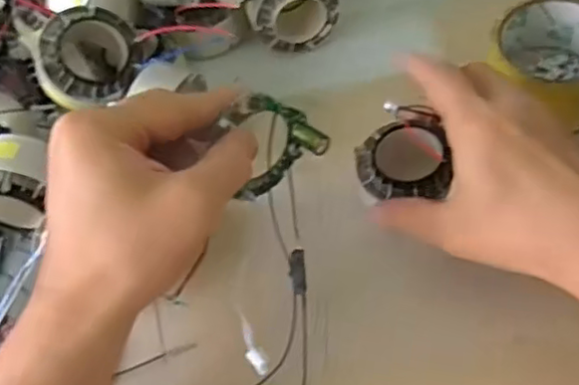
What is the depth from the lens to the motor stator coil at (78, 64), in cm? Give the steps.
Opposite edges: (30, 50), (139, 50)
Physical size across the view ≈ 7.3 cm
Size in pixels = 139 − 30 = 109 px
Focal length ≈ 640 px
Depth = focal length × physical size ÷ size in pixels = 640 × 7.3 ÷ 109 = 42.9 cm
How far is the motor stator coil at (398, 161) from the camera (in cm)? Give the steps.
Opposite edges: (355, 161), (451, 161)
Physical size across the view ≈ 5.9 cm
Size in pixels = 451 − 355 = 96 px
Depth = focal length × physical size ÷ size in pixels = 640 × 5.9 ÷ 96 = 39.3 cm
